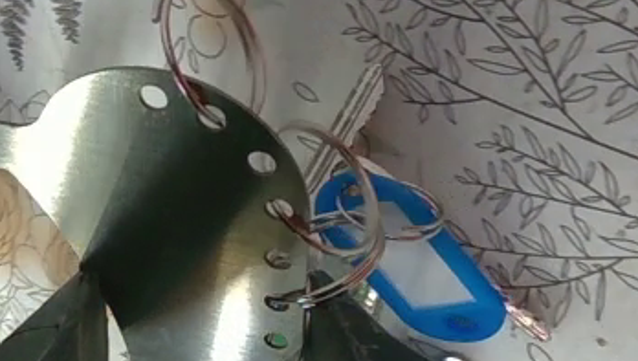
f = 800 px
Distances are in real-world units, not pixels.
**Question:** dist the point at (528, 35) to the point at (622, 68)?
**Answer:** 0.7 inches

**Question:** What's the straight distance from the point at (292, 317) over to the point at (532, 240)?
**Answer:** 2.1 inches

**Question:** The point at (528, 35): less than 3.4 inches from camera?
**Answer:** No

**Question:** Along the viewing direction, how far away is the point at (43, 167)?
**Answer:** 5.5 inches

